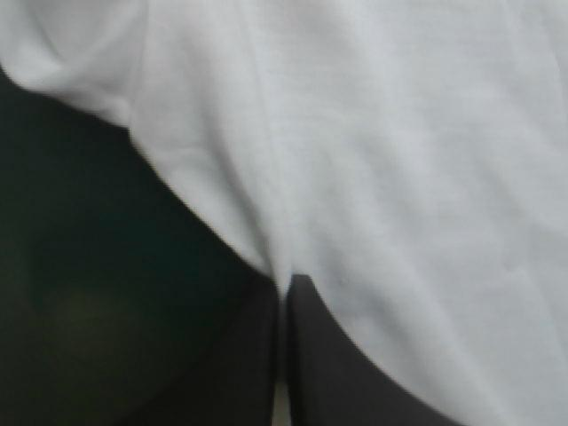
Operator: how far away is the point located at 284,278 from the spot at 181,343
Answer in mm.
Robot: 34 millimetres.
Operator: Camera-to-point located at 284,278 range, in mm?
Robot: 114 millimetres.
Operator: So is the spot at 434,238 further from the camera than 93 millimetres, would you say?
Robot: Yes.
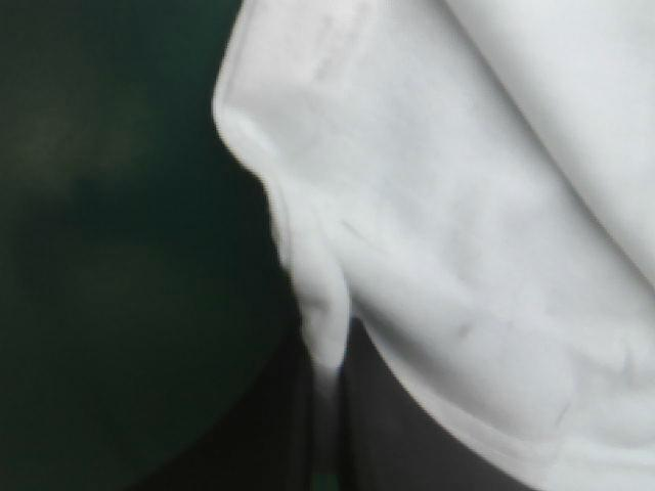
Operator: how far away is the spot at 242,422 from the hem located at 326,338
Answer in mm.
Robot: 32 millimetres.
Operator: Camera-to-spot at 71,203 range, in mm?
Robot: 95 millimetres.
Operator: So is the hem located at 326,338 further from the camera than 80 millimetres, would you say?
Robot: Yes.
